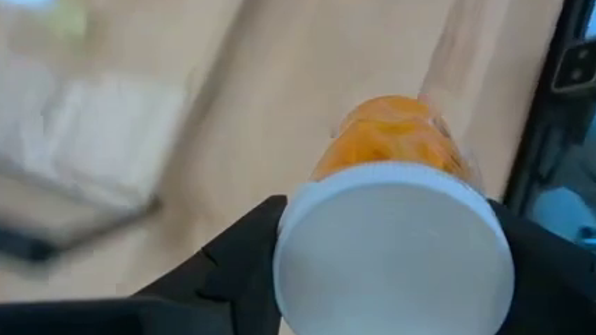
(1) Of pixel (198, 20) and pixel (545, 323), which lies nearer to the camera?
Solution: Pixel (545, 323).
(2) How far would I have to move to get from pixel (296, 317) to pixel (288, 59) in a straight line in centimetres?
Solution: 25.9cm.
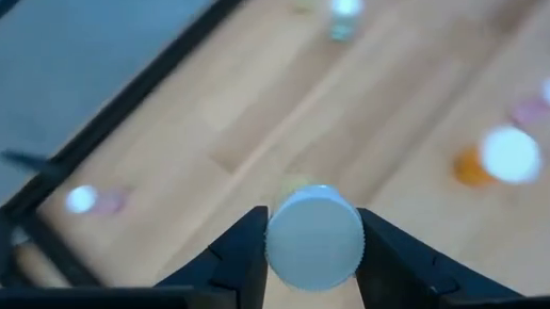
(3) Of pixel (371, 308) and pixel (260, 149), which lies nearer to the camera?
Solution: Pixel (371, 308).
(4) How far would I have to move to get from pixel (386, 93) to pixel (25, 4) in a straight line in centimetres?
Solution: 150.5cm.
